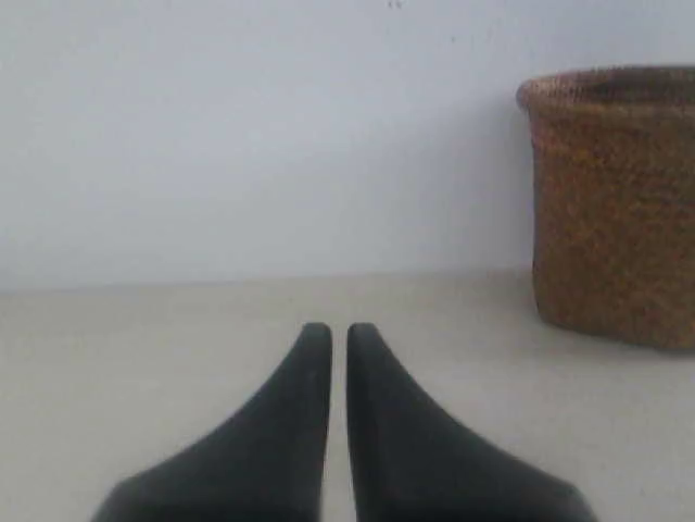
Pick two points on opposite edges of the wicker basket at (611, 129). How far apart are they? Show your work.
Actual span ≈ 27.8 cm
Edges: (605, 70), (605, 335)
Span in pixels = 335 - 70 = 265 px
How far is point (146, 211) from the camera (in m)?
0.647
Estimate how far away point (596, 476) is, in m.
0.357
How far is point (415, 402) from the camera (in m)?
0.075
